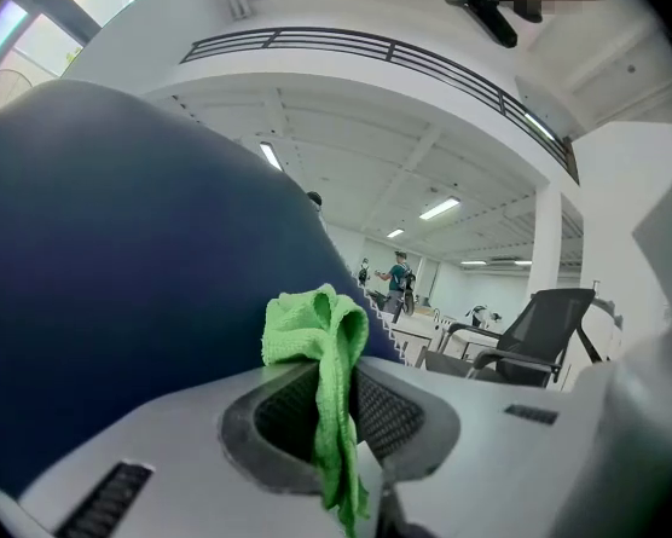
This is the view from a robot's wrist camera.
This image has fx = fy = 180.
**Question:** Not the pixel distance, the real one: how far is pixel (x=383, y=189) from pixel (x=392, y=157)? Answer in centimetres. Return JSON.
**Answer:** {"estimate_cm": 105.6}

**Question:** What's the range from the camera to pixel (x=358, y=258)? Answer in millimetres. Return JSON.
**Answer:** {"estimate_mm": 5388}

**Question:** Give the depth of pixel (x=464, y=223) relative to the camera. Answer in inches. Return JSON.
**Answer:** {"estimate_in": 146.2}

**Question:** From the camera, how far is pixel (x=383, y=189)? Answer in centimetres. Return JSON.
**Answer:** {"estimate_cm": 360.4}

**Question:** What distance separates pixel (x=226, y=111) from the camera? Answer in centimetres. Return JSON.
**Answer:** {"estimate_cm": 209.1}

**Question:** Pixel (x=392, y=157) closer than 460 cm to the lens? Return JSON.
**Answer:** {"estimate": true}

